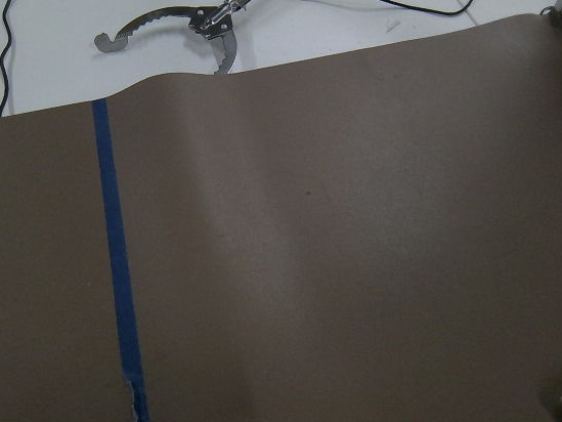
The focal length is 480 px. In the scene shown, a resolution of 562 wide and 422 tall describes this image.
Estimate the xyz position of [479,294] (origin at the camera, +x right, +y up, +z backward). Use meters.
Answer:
(0.111, -0.047, -0.270)

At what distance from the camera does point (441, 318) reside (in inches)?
10.34

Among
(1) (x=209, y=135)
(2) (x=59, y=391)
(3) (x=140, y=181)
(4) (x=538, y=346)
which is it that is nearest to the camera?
(2) (x=59, y=391)

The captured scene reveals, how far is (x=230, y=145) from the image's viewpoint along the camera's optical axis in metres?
0.32

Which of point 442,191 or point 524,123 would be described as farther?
point 524,123

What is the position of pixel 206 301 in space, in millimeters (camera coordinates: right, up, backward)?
(-41, -50, -263)

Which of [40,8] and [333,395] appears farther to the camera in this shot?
[40,8]

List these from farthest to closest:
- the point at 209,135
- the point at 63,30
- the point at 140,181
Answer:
the point at 63,30 → the point at 209,135 → the point at 140,181

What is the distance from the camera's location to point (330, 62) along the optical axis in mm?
365

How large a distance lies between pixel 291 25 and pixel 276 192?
0.32m

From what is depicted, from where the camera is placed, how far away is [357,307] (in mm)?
264

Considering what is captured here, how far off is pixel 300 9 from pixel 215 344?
44.4cm

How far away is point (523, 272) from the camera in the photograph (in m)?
0.28

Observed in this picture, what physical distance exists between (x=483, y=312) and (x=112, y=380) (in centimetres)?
20.1

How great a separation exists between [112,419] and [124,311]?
0.06 meters

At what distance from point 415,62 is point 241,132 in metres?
0.15

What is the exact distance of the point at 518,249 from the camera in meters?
0.29

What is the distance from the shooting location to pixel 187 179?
0.30 m

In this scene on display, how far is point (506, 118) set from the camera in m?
0.34

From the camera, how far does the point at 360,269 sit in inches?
10.87

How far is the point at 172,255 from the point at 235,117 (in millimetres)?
113

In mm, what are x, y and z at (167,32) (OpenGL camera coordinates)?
(-128, 201, -533)

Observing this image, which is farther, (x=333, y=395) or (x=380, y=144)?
(x=380, y=144)
